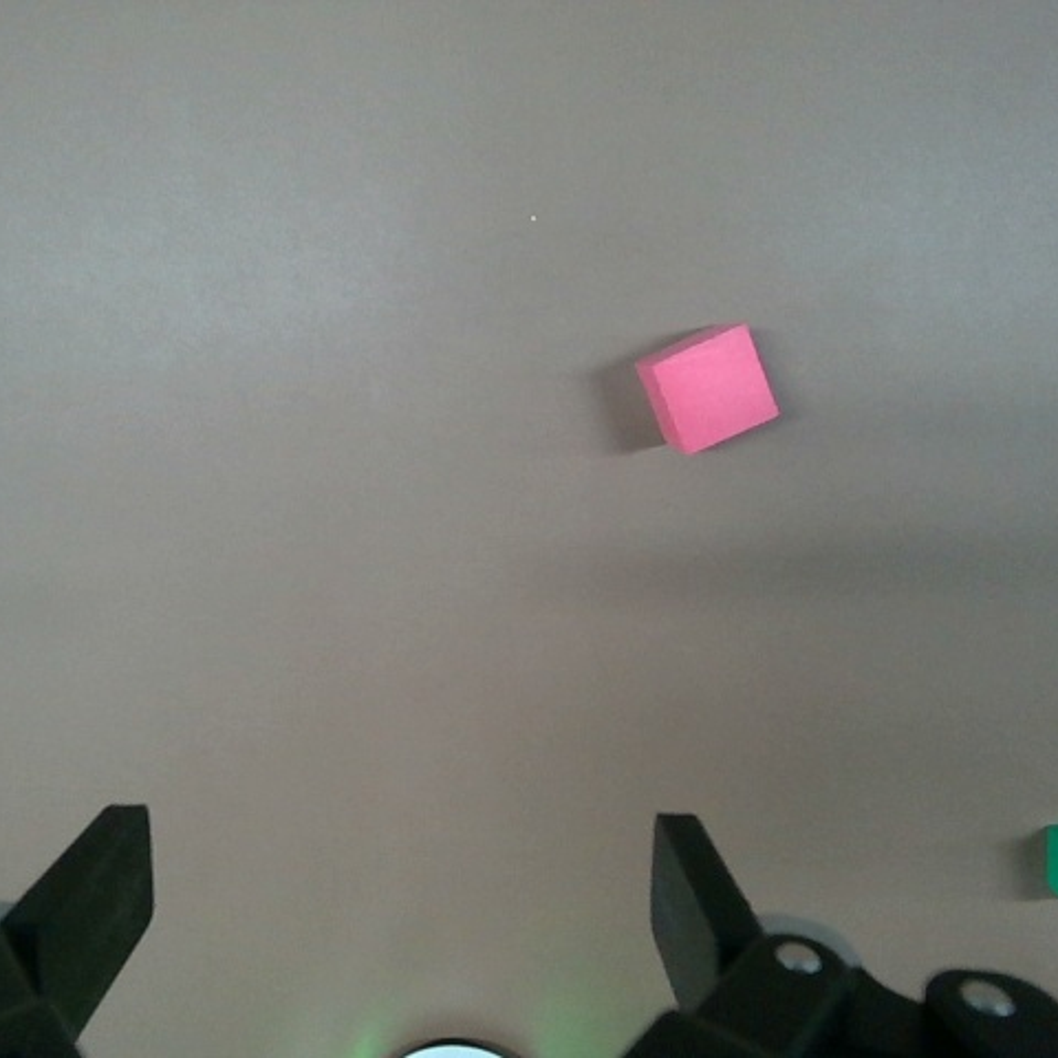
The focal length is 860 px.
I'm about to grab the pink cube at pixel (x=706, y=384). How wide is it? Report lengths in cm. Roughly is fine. About 7 cm, judging by the image.
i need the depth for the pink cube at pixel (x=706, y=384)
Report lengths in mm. Depth: 505 mm.
